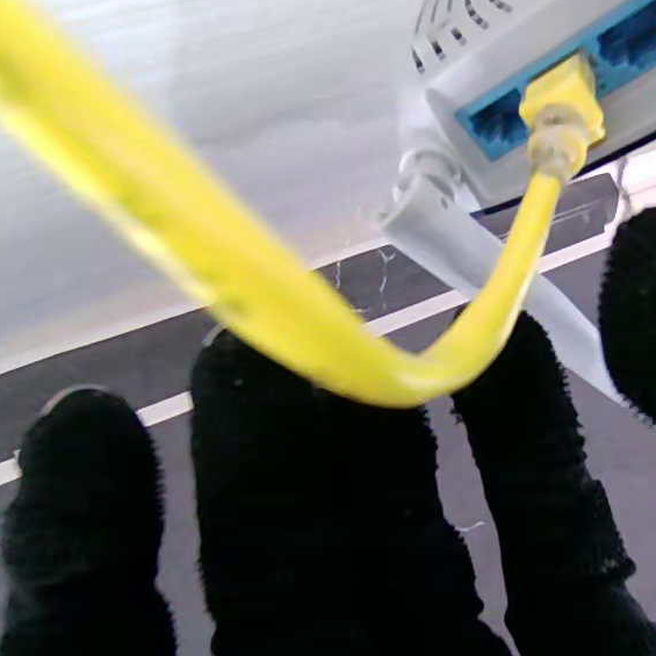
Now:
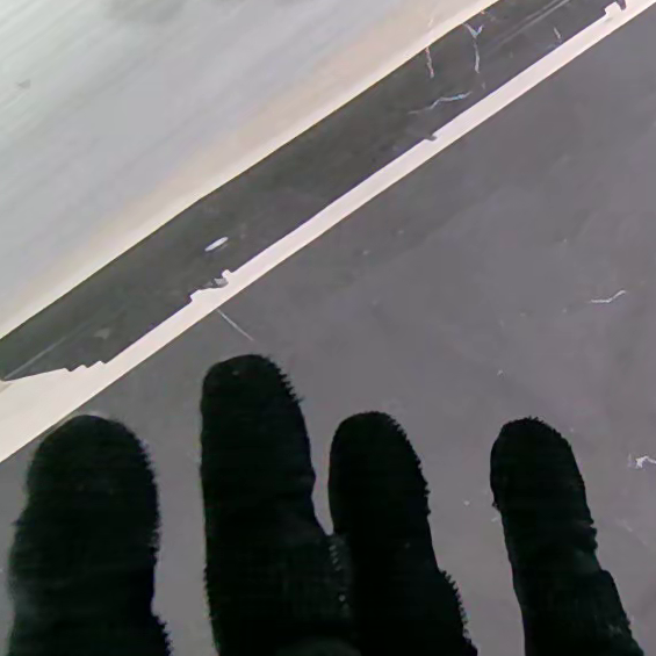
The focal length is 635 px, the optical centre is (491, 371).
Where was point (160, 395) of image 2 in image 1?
out of view
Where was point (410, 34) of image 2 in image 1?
[324, 248]
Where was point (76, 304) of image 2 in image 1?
out of view
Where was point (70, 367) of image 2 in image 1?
out of view
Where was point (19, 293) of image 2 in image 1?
out of view
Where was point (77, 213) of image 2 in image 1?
out of view
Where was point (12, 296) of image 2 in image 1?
out of view
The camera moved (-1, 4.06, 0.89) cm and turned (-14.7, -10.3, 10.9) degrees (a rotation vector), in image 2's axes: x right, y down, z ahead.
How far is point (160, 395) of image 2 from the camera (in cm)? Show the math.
In image 1: out of view, so can't triangulate
Depth: about 41.7 cm
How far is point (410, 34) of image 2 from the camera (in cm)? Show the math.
In image 1: (324, 248)
Lens distortion: small
With the camera's turn undone = (324, 248) rotated by (14.7, 10.3, -10.9) degrees = (396, 100)
Shift in y = 100 - 34 = 66 px
Pixels from centre = 100 - 371 = -271 px
Depth = (focal length * move down - pixels from centre * move ahead) / shift = (635 * 4.06 - (-271) * 0.89) / 66 = (2578.1 - (-241.19)) / 66 = 2819.29 / 66 = 42.7 cm
